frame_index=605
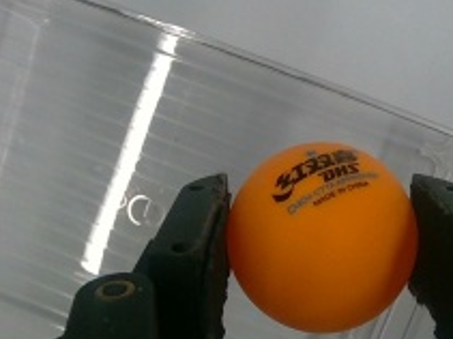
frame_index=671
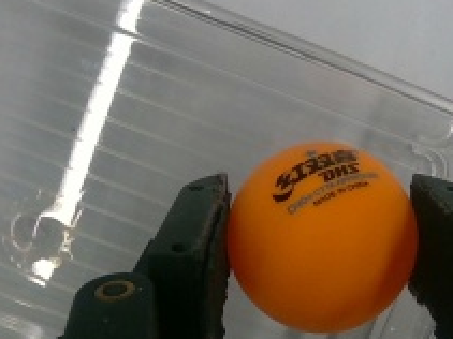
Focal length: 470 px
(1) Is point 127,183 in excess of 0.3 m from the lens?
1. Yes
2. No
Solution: 2. No
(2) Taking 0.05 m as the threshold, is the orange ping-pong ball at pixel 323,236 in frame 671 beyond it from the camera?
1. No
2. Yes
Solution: 2. Yes
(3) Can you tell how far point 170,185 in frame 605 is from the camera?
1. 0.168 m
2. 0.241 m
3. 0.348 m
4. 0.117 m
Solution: 2. 0.241 m
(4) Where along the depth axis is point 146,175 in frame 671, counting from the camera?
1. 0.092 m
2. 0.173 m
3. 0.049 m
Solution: 2. 0.173 m
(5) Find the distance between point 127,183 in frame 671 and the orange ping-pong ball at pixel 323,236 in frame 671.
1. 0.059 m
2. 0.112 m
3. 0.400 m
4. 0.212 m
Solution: 2. 0.112 m
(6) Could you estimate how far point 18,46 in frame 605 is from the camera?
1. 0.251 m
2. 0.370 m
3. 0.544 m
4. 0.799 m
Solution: 1. 0.251 m
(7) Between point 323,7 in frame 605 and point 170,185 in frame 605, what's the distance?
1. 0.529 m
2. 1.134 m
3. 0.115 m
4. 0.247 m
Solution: 3. 0.115 m
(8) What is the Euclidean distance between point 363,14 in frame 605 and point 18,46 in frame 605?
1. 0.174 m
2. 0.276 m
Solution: 1. 0.174 m
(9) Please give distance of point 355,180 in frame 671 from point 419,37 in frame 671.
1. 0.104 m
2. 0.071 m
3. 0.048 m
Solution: 1. 0.104 m
